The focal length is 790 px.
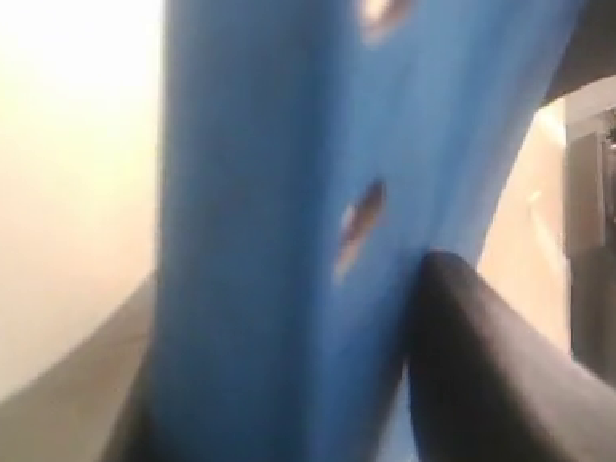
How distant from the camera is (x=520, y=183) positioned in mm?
502

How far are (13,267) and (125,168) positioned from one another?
0.053m

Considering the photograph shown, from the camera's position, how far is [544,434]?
72 mm

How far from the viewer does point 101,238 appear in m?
0.242

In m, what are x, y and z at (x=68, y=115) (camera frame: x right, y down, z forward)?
(-0.075, -0.036, 0.247)

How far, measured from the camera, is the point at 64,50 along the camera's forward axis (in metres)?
0.254

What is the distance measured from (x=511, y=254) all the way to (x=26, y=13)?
0.306 meters

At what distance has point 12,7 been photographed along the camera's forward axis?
24.4 cm

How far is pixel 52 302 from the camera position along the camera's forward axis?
0.223m

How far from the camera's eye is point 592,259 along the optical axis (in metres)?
0.504

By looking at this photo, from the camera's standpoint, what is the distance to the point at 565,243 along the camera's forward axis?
1.705ft

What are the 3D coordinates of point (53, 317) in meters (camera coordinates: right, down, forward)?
(-0.070, 0.023, 0.223)

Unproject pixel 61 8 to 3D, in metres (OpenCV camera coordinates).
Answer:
(-0.082, -0.074, 0.259)

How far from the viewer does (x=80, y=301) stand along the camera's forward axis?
0.753 ft

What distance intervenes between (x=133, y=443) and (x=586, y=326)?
1.523ft
